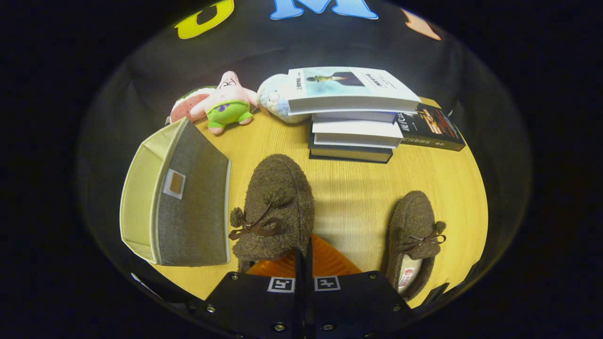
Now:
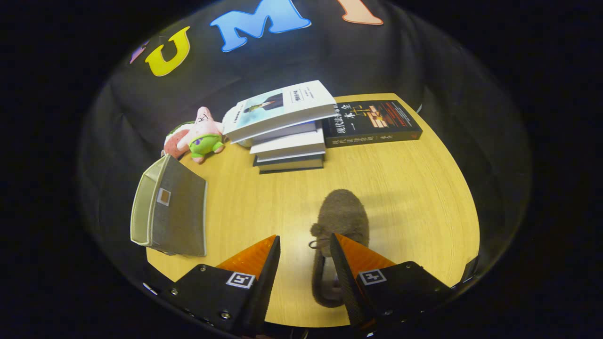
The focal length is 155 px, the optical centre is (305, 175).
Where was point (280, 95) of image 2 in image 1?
[349, 73]
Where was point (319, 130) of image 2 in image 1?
[395, 123]
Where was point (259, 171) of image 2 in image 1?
[308, 155]
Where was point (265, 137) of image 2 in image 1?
[333, 116]
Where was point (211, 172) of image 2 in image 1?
[234, 147]
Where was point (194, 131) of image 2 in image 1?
[217, 95]
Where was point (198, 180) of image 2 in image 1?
[220, 157]
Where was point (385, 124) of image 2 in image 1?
[440, 131]
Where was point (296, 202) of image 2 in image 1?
[359, 199]
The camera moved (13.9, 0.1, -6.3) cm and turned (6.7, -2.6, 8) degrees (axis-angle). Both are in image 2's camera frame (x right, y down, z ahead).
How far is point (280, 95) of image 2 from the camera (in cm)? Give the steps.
In image 1: (349, 73)
Lens distortion: too large to triangulate
Depth: about 34.3 cm
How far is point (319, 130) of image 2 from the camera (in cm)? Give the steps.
In image 1: (395, 123)
Lens distortion: too large to triangulate
Depth: about 32.1 cm
